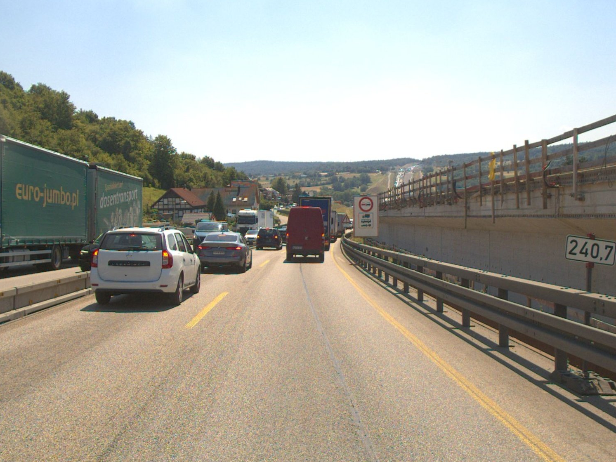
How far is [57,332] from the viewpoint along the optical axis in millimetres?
9869

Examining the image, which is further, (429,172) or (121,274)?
(429,172)

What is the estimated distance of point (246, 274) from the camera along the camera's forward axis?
2301 centimetres

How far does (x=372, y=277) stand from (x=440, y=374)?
15.1 m

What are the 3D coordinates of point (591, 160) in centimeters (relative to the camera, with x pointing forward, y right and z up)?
(1679, 715, 170)

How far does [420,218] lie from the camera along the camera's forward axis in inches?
1658

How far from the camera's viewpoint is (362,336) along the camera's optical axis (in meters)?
9.92

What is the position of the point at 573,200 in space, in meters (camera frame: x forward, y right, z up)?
(18.19, 7.24, 0.79)

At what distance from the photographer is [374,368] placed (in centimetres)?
749

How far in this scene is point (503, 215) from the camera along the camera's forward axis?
955 inches

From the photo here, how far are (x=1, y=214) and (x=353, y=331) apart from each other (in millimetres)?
13643

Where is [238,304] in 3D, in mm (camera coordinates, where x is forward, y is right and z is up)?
(13848, -1445, -1456)

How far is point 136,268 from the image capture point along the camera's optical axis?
40.1 feet

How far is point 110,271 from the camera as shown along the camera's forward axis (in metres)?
12.2

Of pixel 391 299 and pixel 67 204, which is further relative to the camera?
pixel 67 204

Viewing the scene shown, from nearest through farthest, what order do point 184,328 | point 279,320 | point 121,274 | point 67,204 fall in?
point 184,328
point 279,320
point 121,274
point 67,204

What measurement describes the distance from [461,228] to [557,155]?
1572 centimetres

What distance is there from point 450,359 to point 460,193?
23021 mm

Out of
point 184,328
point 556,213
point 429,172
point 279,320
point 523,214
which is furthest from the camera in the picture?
point 429,172

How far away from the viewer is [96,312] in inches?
477

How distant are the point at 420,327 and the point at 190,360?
4.44 meters

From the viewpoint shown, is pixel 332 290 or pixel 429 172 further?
pixel 429 172

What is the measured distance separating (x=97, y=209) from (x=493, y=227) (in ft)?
55.7
